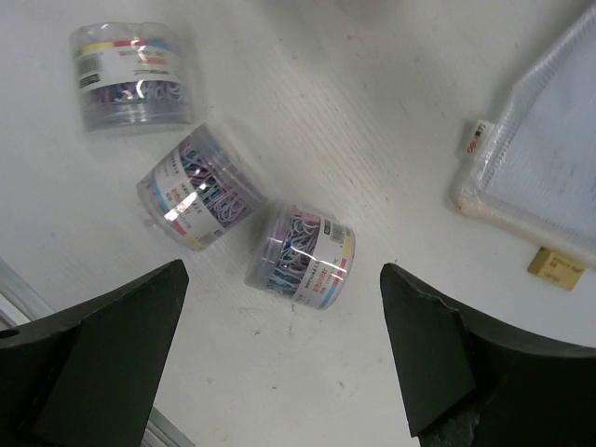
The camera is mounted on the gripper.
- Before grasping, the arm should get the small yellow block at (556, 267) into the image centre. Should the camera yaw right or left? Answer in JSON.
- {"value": "right"}
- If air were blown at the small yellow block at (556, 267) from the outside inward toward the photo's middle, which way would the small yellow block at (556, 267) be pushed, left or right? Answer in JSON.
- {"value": "left"}
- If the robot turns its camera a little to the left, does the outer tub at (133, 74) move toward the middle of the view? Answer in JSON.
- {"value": "yes"}
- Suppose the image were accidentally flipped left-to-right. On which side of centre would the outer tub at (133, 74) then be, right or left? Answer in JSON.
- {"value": "right"}
